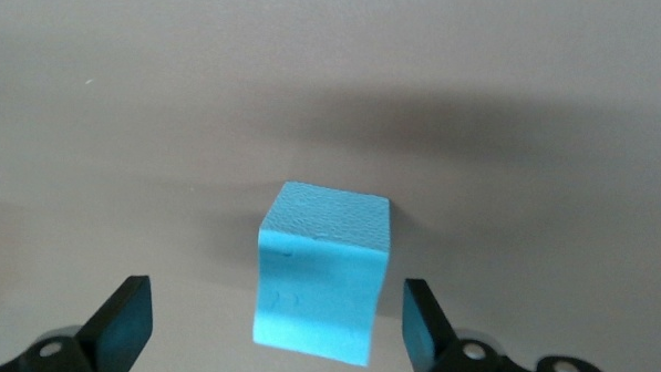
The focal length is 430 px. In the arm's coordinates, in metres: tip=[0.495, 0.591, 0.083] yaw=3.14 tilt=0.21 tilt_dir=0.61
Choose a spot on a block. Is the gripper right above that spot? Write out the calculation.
Block: at (324, 236)
Going straight down, the gripper lands at: (297, 246)
Offset right in the picture ≈ 0.012 m
Offset up in the picture ≈ 0.003 m
Picture right, in the arm's axes = (cos(yaw), sin(yaw)) = (cos(3.14), sin(3.14)) = (-1.000, 0.002)
Picture up, in the arm's axes = (-sin(yaw), cos(yaw)) = (-0.002, -1.000)
Move = offset right * picture right + offset up * picture up = 0.012 * (-1.000, 0.002) + 0.003 * (-0.002, -1.000) = (-0.012, -0.003) m
Goal = tip + move = (0.495, 0.591) + (-0.012, -0.003) = (0.483, 0.588) m
Length of the move = sqrt((-0.012)^2 + (-0.003)^2) = 0.012 m
Lined up (within 0.02 m)? 0.012 < 0.02, so yes
